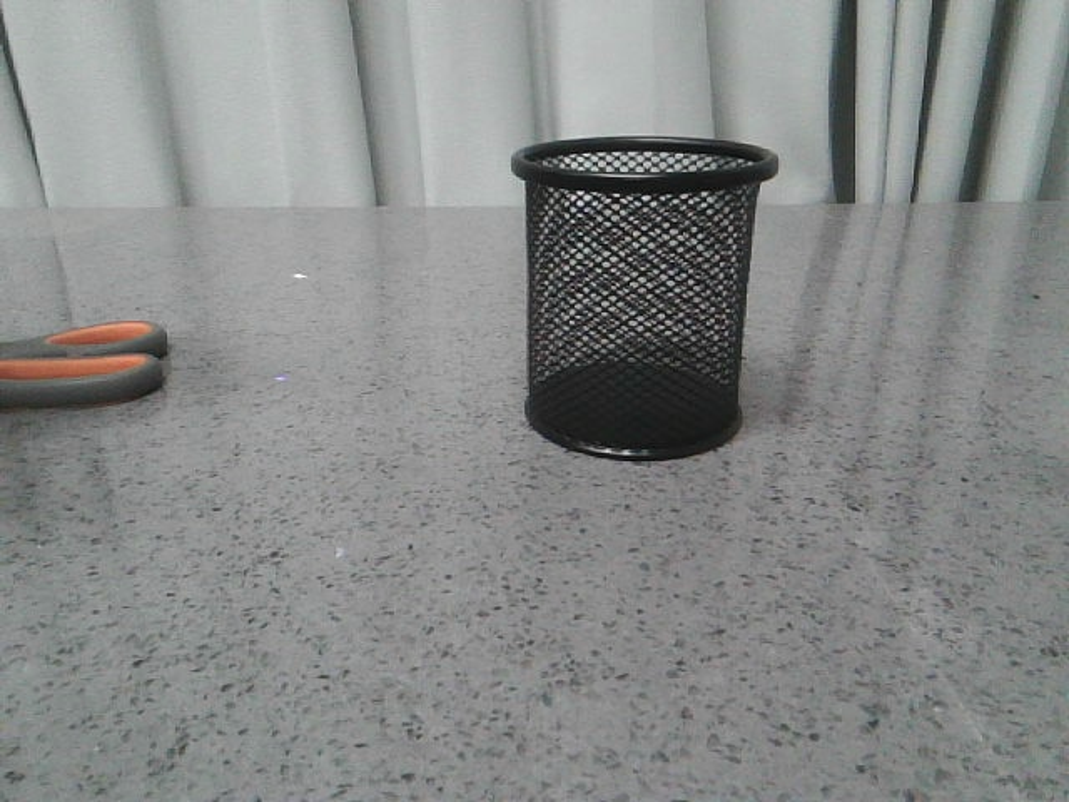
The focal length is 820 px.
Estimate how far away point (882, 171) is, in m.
0.68
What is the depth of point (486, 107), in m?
0.64
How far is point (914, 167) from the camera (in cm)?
68.3
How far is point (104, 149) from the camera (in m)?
0.65
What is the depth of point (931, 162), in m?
0.69
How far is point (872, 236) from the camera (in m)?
0.69
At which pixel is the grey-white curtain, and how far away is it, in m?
(139, 102), 0.640 m
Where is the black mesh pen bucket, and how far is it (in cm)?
(640, 311), 25.9 cm
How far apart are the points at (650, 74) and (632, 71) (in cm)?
1.4
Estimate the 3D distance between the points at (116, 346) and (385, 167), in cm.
37.8
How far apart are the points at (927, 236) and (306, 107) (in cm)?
52.7
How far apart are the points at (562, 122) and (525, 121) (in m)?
0.03
